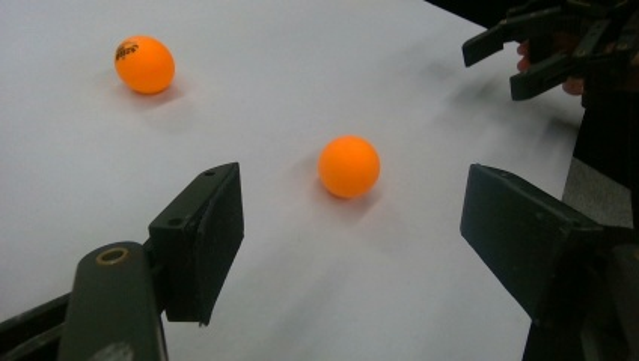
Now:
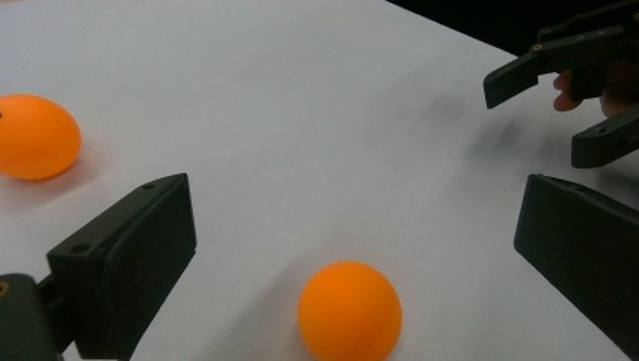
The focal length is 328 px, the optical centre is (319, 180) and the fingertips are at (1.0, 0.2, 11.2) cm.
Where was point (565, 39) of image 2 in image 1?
[523, 16]
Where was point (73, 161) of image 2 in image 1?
[169, 84]
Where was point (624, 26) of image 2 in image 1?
[562, 6]
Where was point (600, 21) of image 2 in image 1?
[547, 3]
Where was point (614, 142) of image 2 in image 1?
[536, 80]
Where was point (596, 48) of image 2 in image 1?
[543, 23]
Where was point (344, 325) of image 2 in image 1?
[347, 167]
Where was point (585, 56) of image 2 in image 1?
[536, 28]
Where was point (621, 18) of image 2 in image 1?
[560, 1]
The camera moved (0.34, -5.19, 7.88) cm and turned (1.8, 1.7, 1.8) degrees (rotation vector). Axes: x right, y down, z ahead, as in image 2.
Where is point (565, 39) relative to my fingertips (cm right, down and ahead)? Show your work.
Same point in image 1: (523, 16)
Lens distortion: small
Corrected for the turn = (523, 16) rotated by (-1.8, -1.7, -1.8) degrees = (502, 25)
Parallax in x = 502 − 565 = -63 px
Pixels from centre = 502 − 319 = 183 px
Depth = (focal length × move right − pixels from centre × move ahead) ÷ parallax = (328 × 0.34 − 183 × 7.88) ÷ (-63) = (111.52 − 1442.04) ÷ (-63) = -1330.52 ÷ (-63) = 21.1 cm
Right of the camera ≈ 16.0 cm
Down from the camera ≈ -9.2 cm
Offset = (right, down, depth) − fingertips = (16.0, -9.2, 21.1) − (1.0, 0.2, 11.2) = (15.0, -9.4, 9.9) cm
Would the fingertips close on that exact spot? no
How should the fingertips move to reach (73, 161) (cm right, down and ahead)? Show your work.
Same point in image 1: (169, 84)
Lens distortion: small
Corrected for the turn = (169, 84) rotated by (-1.8, -1.7, -1.8) degrees = (156, 99)
Parallax in x = 156 − 73 = 83 px
Pixels from centre = 156 − 319 = -163 px
Depth = (focal length × move right − pixels from centre × move ahead) ÷ parallax = (328 × 0.34 − (-163) × 7.88) ÷ 83 = (111.52 − (-1284.44)) ÷ 83 = 1395.96 ÷ 83 = 16.8 cm
Right of the camera ≈ -12.8 cm
Down from the camera ≈ -1.0 cm
Offset = (right, down, depth) − fingertips = (-12.8, -1.0, 16.8) − (1.0, 0.2, 11.2) = (-13.8, -1.2, 5.6) cm
Would the fingertips close on that exact spot? no
